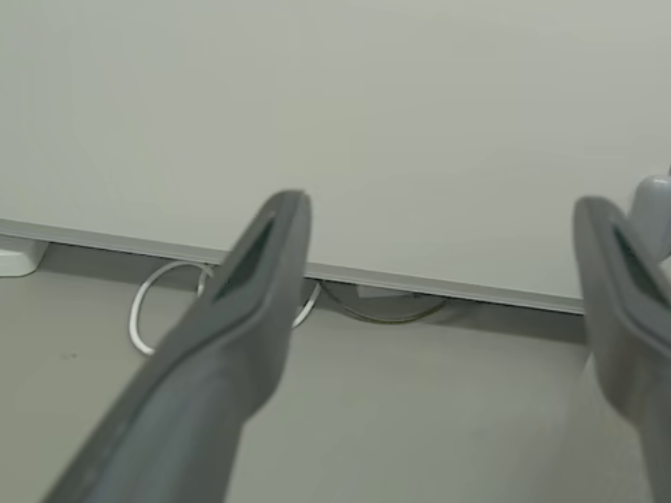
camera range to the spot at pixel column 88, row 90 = 0.680 metres.
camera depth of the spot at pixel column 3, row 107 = 0.712 metres.
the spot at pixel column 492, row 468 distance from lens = 0.635 metres.
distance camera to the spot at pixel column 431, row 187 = 0.663 metres.
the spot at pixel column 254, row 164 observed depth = 0.690 metres.
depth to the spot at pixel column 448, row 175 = 0.652 metres.
